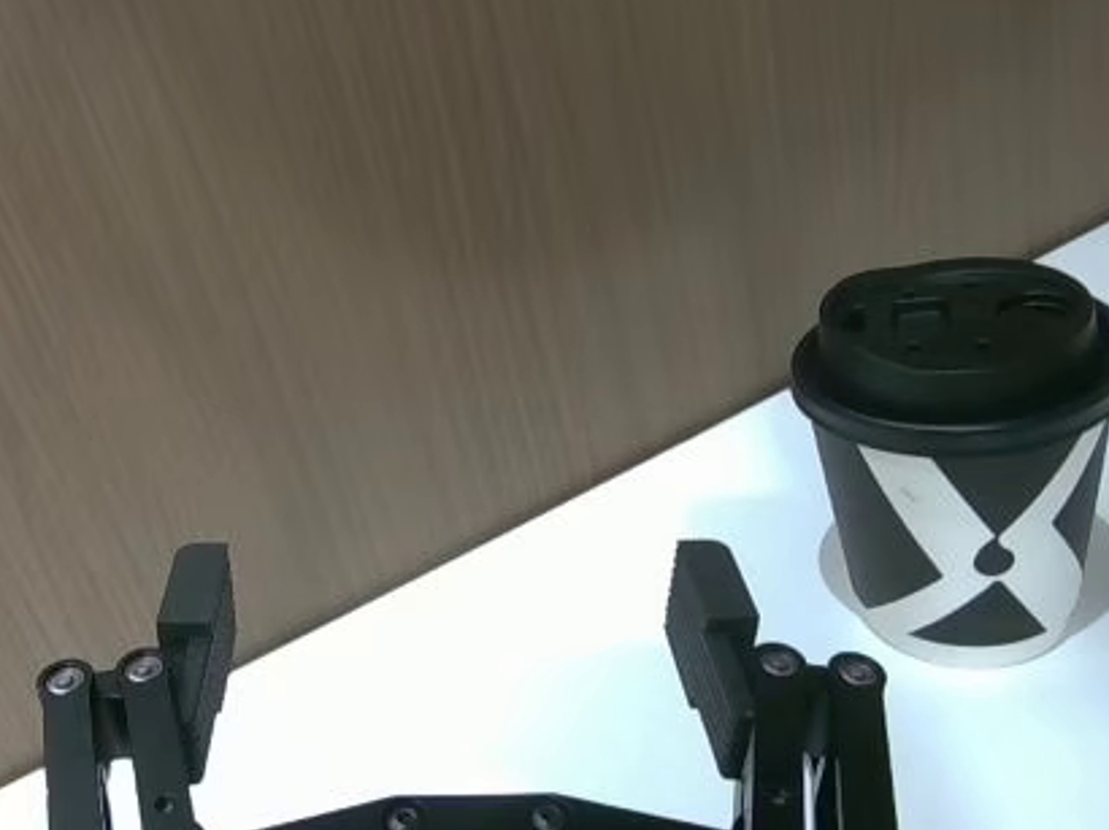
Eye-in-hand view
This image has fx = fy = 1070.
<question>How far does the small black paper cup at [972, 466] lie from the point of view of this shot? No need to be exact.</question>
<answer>Roughly 28 cm.</answer>
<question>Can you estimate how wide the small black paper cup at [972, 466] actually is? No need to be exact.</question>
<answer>Roughly 8 cm.</answer>
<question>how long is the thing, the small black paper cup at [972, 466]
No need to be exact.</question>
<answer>Roughly 12 cm.</answer>
